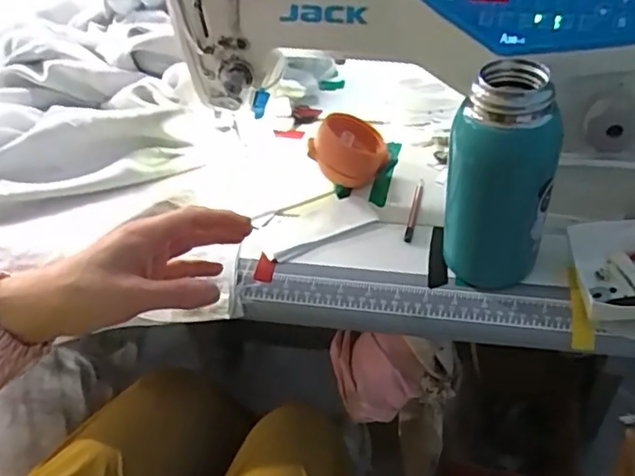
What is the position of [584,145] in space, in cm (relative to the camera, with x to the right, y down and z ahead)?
(22.2, -7.4, 47.5)

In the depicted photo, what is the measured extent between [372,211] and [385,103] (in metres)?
0.218

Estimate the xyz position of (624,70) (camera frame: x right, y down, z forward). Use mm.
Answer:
(237, -126, 446)

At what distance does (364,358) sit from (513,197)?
287mm

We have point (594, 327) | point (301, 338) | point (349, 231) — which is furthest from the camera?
point (301, 338)

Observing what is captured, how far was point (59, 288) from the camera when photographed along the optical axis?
376 mm

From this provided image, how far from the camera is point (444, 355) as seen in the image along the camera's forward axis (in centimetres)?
65.5

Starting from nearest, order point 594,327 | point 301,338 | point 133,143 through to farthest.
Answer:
point 594,327
point 133,143
point 301,338

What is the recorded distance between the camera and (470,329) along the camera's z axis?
492 millimetres

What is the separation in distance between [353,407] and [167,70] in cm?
43.3

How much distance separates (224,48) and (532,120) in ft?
0.964

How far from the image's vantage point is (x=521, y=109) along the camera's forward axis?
0.386 metres

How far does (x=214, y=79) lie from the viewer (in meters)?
0.575

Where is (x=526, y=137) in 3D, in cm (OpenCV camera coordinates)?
(14.3, -6.6, 39.6)

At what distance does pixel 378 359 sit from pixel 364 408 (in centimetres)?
5.8

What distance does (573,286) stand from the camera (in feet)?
1.564

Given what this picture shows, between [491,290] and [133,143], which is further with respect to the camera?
[133,143]

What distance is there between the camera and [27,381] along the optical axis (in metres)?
0.781

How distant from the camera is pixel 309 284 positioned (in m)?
0.529

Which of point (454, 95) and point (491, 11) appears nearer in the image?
point (491, 11)

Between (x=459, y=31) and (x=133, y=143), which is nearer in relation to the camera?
(x=459, y=31)

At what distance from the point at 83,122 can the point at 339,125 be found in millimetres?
284

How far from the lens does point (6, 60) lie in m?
0.786
